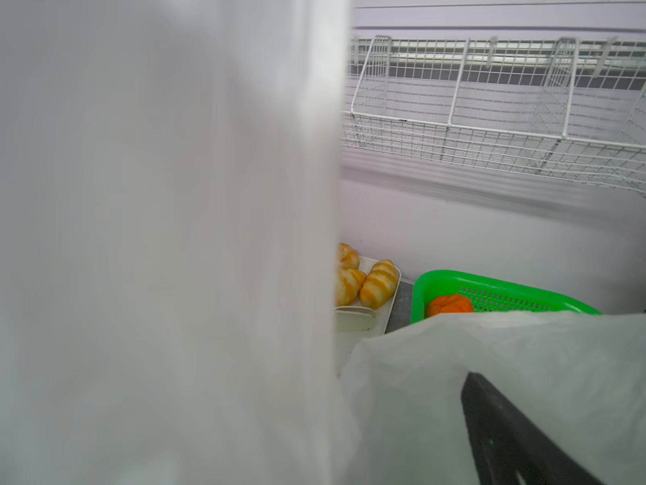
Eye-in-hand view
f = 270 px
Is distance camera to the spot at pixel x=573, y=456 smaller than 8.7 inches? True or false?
True.
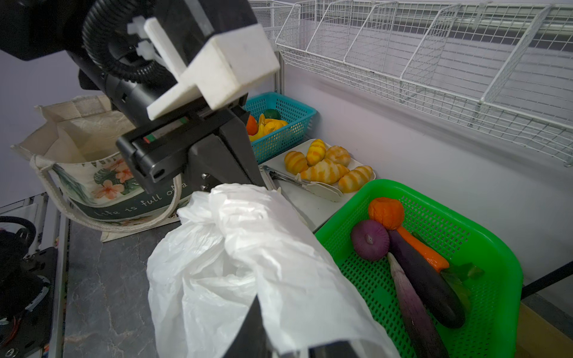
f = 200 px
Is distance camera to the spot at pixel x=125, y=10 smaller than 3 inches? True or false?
False.
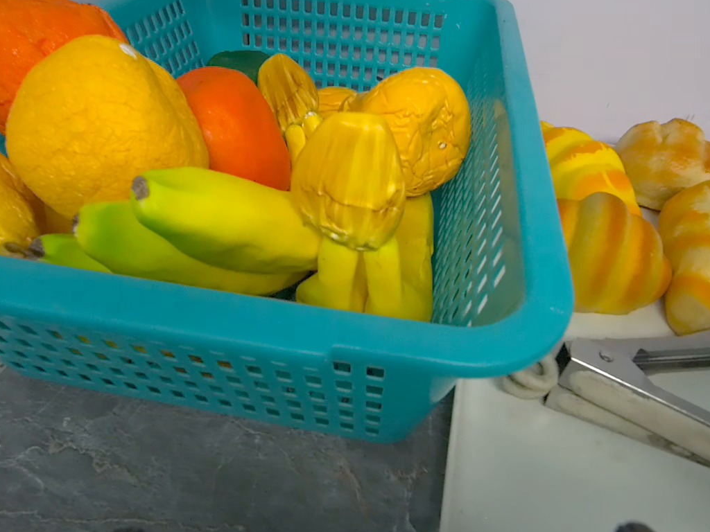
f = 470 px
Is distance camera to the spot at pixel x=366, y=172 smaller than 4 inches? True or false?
False.
